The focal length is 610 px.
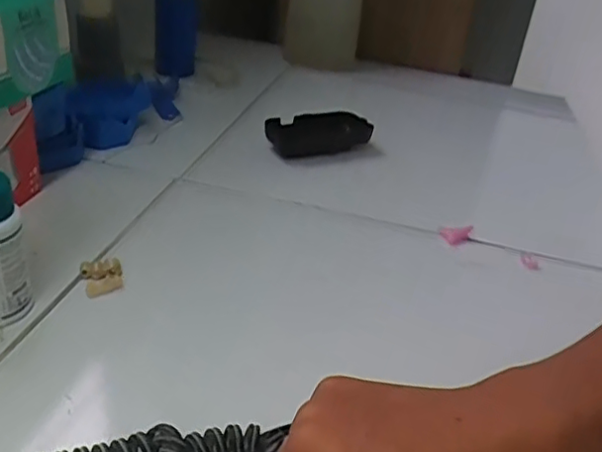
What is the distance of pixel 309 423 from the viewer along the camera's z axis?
8.65 inches

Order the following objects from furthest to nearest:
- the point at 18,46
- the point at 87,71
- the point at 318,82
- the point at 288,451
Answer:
the point at 318,82, the point at 87,71, the point at 18,46, the point at 288,451

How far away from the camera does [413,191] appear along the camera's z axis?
126.6 centimetres

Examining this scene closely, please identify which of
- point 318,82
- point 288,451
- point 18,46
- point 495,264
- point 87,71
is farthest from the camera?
point 318,82

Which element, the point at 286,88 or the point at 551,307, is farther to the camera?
the point at 286,88

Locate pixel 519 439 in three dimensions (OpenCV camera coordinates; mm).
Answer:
(77, 75, 214)

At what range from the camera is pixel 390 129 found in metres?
1.050

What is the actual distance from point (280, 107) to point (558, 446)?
2.463 feet

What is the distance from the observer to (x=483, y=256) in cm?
47.0

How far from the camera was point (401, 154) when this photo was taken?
1.131 metres

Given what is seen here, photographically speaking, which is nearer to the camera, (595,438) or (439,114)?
(595,438)

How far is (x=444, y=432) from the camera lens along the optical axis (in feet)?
0.692

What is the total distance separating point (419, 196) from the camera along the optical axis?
123.4 centimetres

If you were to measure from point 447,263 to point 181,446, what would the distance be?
0.271 meters

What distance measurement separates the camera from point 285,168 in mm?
605

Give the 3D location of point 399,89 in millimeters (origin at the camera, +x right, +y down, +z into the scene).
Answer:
(146, -202, 902)

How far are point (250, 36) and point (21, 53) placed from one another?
0.679 m

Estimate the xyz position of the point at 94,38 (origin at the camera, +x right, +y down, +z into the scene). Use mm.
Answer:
(-215, -196, 635)

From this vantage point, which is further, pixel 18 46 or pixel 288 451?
pixel 18 46

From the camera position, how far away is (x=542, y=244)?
125.0 cm

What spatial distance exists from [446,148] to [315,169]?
0.555 m

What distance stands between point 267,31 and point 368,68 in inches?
7.87

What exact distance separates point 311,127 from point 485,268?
0.808ft
